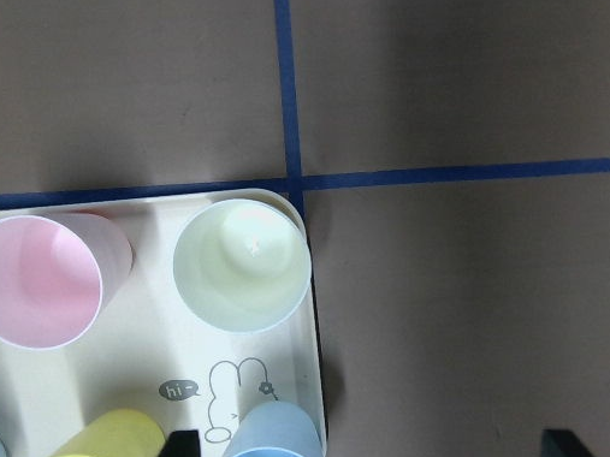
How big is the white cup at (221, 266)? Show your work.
Real size ≈ 8.2 cm
Edges: (173, 266), (311, 266)
Size in the image = 311 − 173 = 138 px
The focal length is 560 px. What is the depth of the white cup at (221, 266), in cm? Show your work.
Depth = focal length × real size ÷ size in the image = 560 × 8.2 ÷ 138 = 33.3 cm
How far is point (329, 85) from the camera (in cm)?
34.4
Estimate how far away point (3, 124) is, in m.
0.349
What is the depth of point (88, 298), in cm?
35.5
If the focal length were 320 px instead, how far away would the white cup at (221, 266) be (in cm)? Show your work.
Depth = focal length × real size ÷ size in the image = 320 × 8.2 ÷ 138 = 19.0 cm
